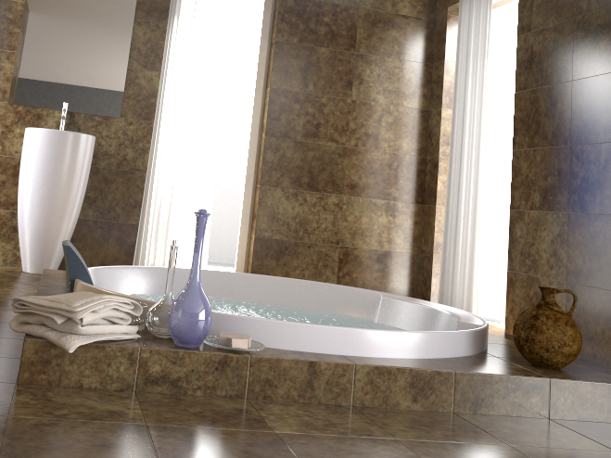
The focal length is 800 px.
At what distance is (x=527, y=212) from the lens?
192 inches

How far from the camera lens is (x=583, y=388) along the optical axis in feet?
9.47

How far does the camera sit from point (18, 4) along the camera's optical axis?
527 cm

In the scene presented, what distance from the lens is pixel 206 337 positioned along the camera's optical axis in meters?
2.64

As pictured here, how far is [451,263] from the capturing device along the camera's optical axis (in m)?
5.63

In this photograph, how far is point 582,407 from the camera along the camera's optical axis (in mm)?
2885

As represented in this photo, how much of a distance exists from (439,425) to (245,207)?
3.51 meters

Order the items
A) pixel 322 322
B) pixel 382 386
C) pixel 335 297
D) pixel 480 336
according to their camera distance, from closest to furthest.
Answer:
pixel 382 386
pixel 480 336
pixel 322 322
pixel 335 297

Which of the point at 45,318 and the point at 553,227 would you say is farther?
the point at 553,227

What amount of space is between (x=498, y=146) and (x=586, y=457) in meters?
3.78

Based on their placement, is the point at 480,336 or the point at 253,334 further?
the point at 480,336

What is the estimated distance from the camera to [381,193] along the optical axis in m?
6.09

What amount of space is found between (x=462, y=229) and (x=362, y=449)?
349 cm

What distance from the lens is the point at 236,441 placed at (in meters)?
2.11

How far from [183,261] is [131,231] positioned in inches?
16.3

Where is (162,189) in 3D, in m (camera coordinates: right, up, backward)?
(-0.99, 0.26, -5.58)

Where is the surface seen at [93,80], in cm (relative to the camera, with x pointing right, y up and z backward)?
(-148, 101, -544)

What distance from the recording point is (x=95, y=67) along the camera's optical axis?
5438 mm

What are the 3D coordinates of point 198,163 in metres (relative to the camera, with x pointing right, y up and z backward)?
(-0.75, 0.45, -5.67)

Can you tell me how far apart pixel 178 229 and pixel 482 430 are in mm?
3448

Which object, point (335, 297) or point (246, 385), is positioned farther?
point (335, 297)

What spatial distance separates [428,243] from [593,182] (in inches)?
75.8

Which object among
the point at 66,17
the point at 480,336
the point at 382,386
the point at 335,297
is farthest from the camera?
the point at 66,17
